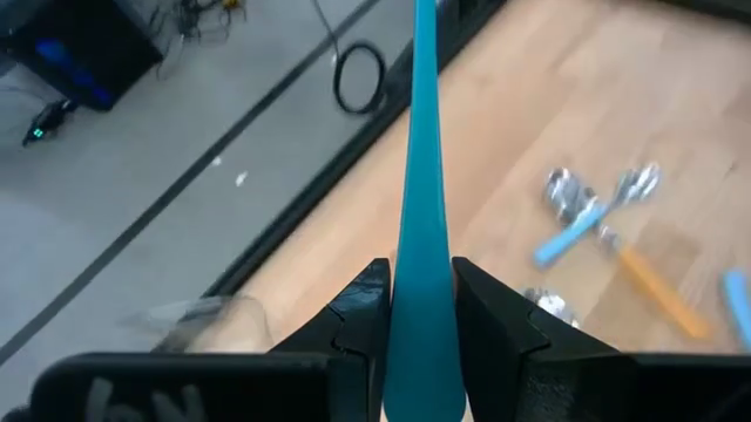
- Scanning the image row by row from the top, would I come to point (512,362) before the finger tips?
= no
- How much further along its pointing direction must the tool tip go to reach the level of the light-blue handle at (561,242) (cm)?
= 24.8
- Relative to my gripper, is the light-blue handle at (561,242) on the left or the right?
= right
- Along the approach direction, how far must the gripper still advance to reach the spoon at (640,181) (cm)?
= 28.2
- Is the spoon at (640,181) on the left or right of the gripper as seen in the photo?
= right
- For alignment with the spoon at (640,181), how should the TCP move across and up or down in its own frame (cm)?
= right 25.9, then down 4.5
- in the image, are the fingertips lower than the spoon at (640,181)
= yes
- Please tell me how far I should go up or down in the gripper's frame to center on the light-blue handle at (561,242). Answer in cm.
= down 9.9
